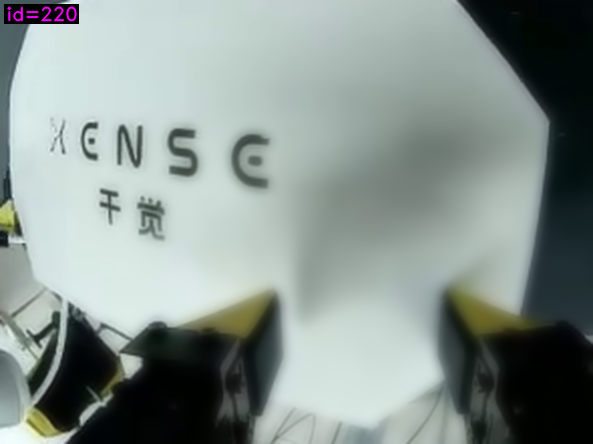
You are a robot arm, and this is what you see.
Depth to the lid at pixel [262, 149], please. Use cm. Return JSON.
{"estimate_cm": 12.4}
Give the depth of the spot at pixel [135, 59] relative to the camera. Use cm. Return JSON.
{"estimate_cm": 14.1}
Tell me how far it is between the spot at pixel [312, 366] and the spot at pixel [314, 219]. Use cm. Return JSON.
{"estimate_cm": 5.1}
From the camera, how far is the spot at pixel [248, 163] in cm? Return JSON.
{"estimate_cm": 12.7}
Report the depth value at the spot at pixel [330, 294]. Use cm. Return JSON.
{"estimate_cm": 12.6}
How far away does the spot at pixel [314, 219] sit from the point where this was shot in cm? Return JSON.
{"estimate_cm": 12.2}
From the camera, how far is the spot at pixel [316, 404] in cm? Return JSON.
{"estimate_cm": 14.1}
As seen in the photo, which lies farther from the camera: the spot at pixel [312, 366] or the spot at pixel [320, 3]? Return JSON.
{"estimate": "spot at pixel [312, 366]"}
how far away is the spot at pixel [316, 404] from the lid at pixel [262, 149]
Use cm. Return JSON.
{"estimate_cm": 9.0}
